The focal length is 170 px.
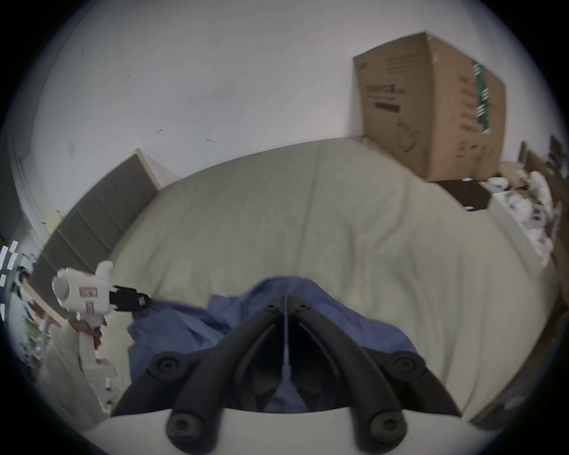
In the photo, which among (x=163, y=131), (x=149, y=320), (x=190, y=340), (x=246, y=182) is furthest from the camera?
(x=163, y=131)

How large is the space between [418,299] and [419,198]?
11.71 inches

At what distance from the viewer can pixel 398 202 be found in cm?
36.5

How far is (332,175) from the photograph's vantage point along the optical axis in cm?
53.0

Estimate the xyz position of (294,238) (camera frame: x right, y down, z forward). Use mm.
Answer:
(21, 24, 363)

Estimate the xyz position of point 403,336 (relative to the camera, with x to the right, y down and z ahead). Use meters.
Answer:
(0.160, 0.145, 0.157)

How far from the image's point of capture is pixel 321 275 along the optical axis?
0.28 metres

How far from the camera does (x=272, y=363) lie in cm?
7.3

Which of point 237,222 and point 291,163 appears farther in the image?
point 291,163

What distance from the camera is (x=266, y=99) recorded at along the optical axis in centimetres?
74.2

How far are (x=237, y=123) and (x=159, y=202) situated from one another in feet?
2.15

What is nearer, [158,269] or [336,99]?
[158,269]

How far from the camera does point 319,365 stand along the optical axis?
60 millimetres

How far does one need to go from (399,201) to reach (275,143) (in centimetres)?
78.5

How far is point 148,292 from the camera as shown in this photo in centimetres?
33.9

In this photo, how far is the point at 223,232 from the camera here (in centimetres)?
44.1

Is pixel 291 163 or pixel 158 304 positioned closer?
pixel 158 304

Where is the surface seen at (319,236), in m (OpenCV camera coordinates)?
(0.074, 0.018, 0.349)

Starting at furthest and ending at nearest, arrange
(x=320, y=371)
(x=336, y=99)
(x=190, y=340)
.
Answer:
(x=336, y=99)
(x=190, y=340)
(x=320, y=371)

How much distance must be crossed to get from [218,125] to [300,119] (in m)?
0.48

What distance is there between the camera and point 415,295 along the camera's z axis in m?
0.20

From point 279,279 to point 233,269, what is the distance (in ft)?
0.40

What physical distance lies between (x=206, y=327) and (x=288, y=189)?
43.2 centimetres
